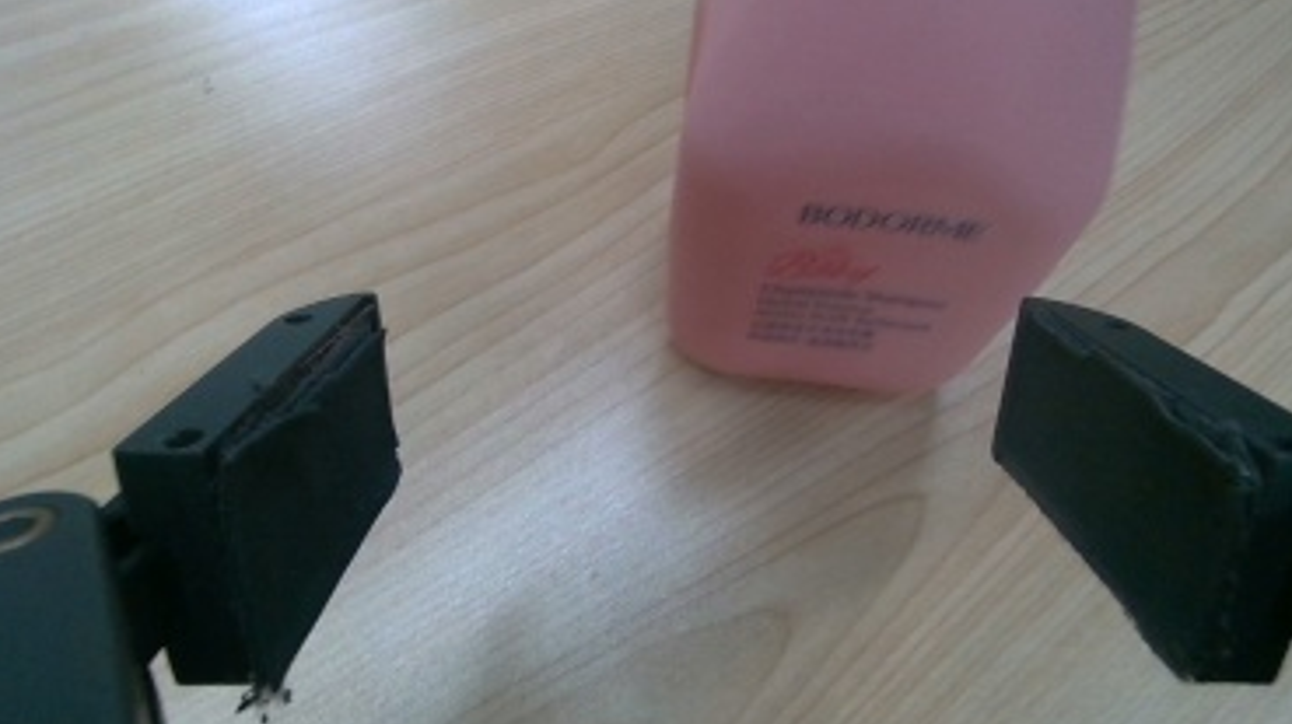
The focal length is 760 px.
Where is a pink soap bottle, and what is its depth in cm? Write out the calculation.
Position in the image: (912, 50)
Edges: (683, 122), (1108, 170)
Size in pixels = √((1108 − 683)² + (170 − 122)²) = 428 px
Real size ≈ 6.5 cm
Depth = focal length × real size / size in pixels = 760 × 6.5 / 428 = 11.5 cm
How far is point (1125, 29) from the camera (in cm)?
10.8
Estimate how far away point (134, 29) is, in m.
0.232
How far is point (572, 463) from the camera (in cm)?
16.3
